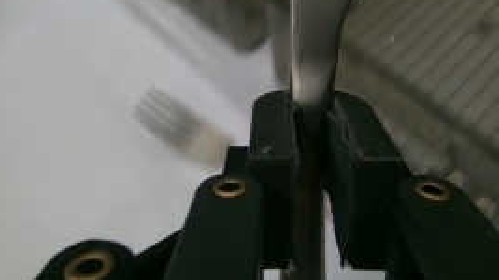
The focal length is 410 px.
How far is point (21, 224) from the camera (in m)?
0.226
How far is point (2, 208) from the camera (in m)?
0.233
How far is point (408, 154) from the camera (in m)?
0.225
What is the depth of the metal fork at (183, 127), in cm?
25.2
